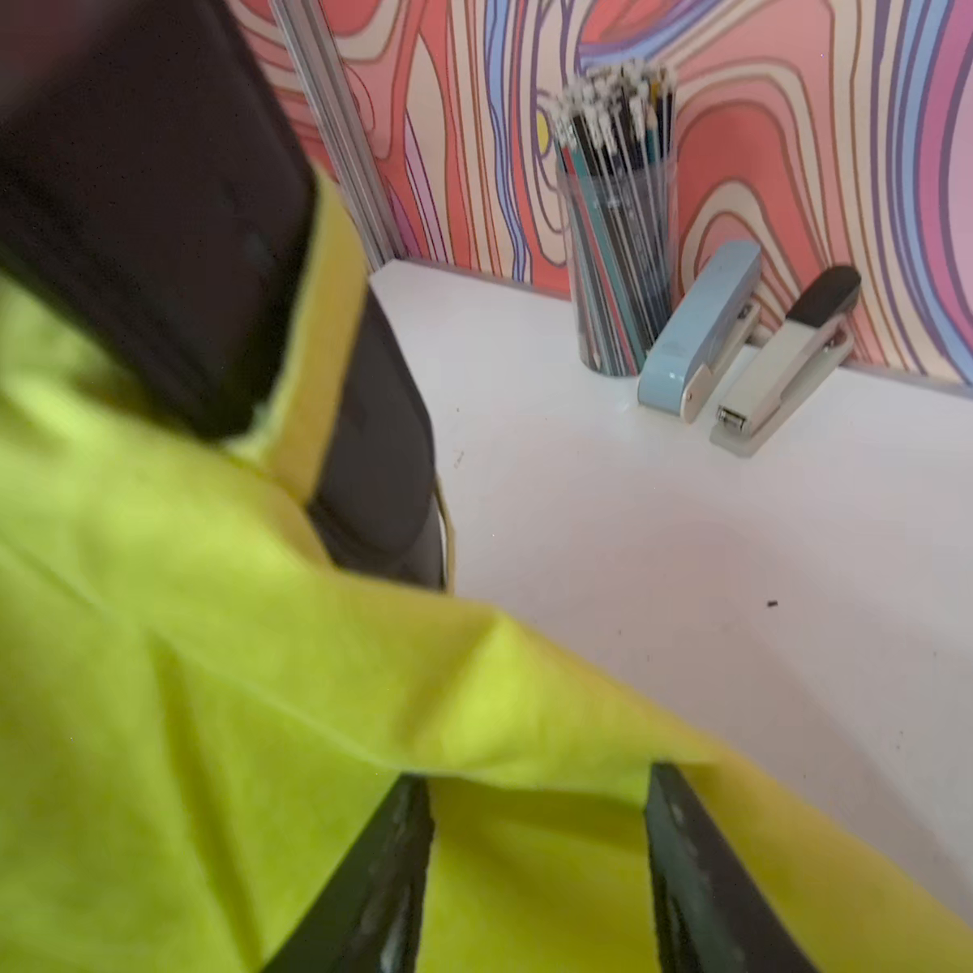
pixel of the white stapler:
(785,363)
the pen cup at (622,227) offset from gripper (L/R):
Right by 5 cm
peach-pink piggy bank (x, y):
Not in view
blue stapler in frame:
Yes
